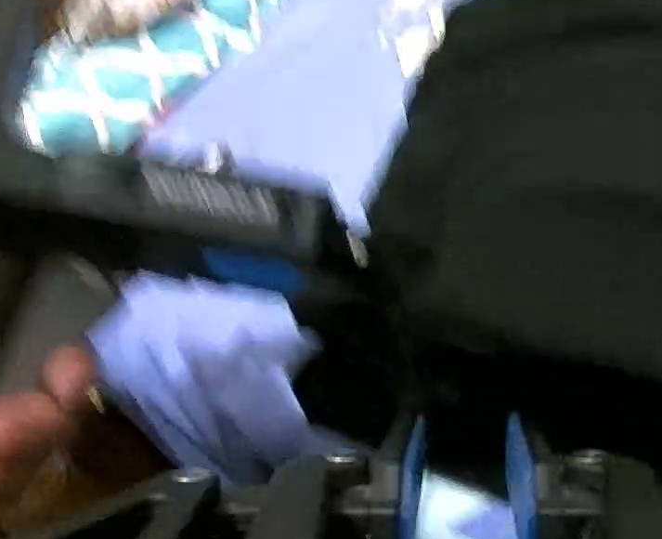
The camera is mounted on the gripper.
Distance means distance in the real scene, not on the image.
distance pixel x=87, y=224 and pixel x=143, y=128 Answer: Roughly 70 centimetres
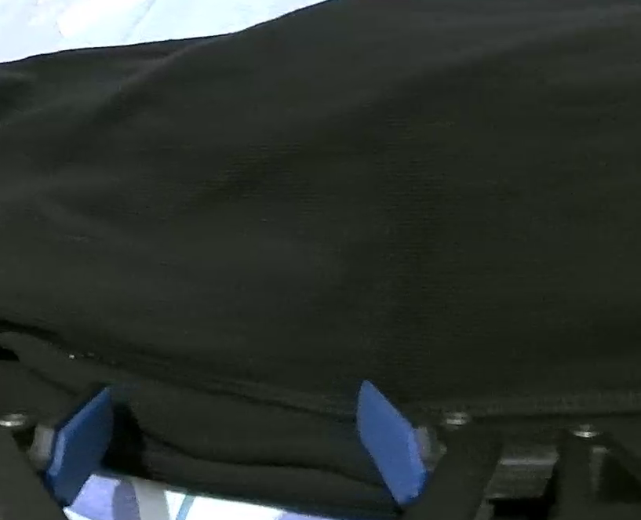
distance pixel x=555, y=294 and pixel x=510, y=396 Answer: Roughly 3 centimetres
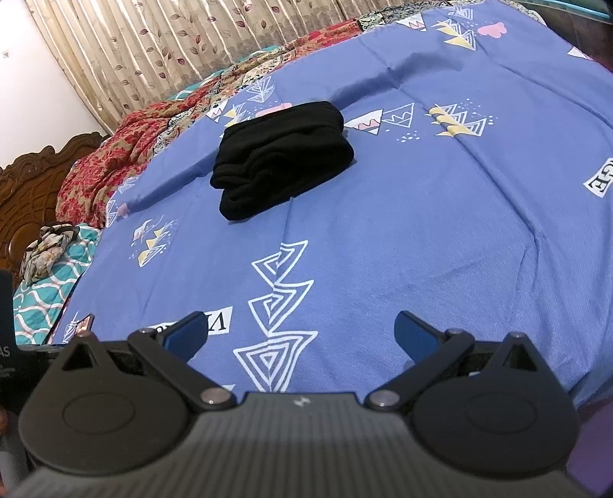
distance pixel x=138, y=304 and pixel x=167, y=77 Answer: Roughly 131 centimetres
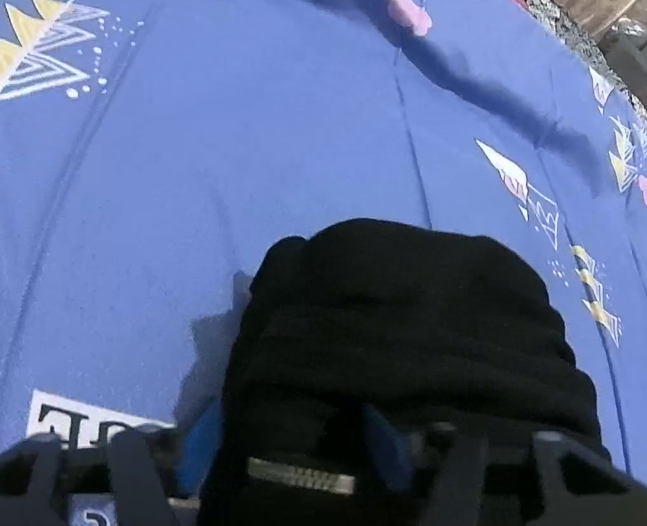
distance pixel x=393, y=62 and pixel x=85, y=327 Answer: Roughly 45 centimetres
